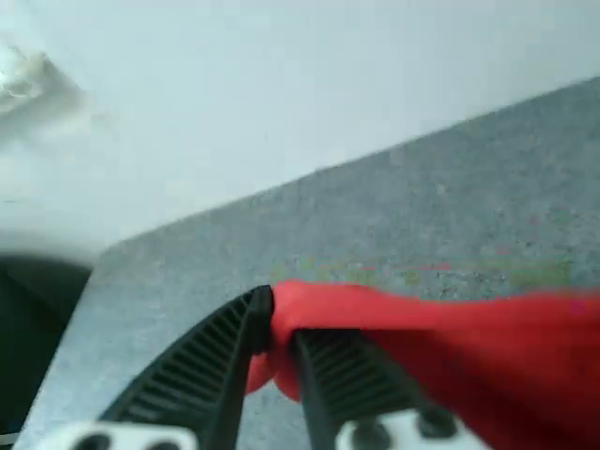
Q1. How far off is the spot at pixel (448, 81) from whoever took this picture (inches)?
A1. roughly 18.4 inches

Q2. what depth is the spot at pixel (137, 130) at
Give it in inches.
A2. roughly 20.6 inches

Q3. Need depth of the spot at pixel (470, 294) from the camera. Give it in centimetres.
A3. roughly 35.4 centimetres

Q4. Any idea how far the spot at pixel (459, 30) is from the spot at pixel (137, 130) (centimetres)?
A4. roughly 38.3 centimetres

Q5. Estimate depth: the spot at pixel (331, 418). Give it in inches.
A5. roughly 3.2 inches

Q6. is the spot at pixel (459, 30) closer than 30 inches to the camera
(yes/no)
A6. yes

